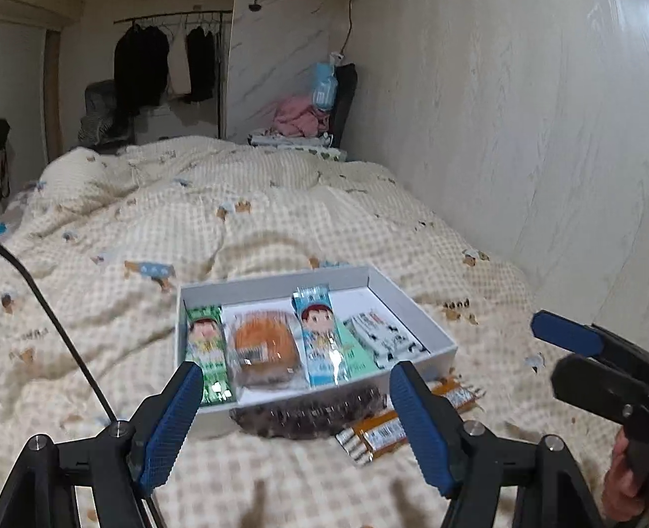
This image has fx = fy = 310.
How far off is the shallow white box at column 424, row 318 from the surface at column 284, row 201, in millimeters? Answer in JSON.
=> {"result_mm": 298}
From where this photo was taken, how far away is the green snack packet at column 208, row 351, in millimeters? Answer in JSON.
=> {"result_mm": 265}
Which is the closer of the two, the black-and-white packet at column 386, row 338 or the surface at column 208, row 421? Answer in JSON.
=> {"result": "surface at column 208, row 421"}
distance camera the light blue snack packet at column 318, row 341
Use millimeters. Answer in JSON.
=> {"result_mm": 294}
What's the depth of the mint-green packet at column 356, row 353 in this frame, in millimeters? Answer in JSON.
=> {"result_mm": 300}
